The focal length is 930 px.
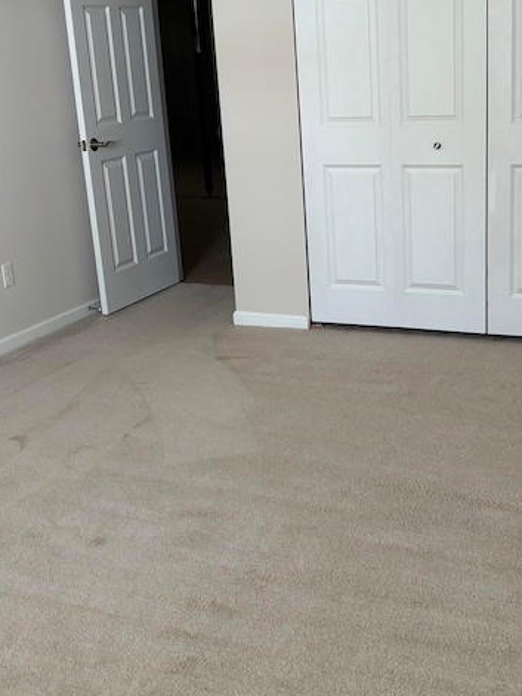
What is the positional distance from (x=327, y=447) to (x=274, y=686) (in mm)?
1329

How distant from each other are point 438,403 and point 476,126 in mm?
1352

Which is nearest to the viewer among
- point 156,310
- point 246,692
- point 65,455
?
point 246,692

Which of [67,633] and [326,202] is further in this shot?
[326,202]

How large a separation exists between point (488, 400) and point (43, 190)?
266 cm

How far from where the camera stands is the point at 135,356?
4.69 meters

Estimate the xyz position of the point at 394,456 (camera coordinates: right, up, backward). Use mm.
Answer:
(484, -393, -3363)

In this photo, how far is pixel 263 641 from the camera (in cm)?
240

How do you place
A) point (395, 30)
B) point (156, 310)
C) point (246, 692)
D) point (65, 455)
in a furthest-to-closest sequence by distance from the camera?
point (156, 310) → point (395, 30) → point (65, 455) → point (246, 692)

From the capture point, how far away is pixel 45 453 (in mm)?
3635

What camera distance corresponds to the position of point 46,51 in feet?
16.4

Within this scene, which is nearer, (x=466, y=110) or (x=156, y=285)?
(x=466, y=110)

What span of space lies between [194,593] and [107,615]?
0.24 meters

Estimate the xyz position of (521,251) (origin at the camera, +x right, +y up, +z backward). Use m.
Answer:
(1.23, 0.46, -4.31)

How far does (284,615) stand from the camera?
2.50 m

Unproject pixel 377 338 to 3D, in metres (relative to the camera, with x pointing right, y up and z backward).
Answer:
(0.59, 0.05, -4.67)

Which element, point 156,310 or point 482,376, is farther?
point 156,310

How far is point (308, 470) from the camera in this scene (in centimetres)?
331

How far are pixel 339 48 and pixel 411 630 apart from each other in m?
2.95

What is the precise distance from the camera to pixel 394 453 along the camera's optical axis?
3.39 m

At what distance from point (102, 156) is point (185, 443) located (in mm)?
2253

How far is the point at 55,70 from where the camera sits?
5.07 meters

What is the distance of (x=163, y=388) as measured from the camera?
4.22 meters
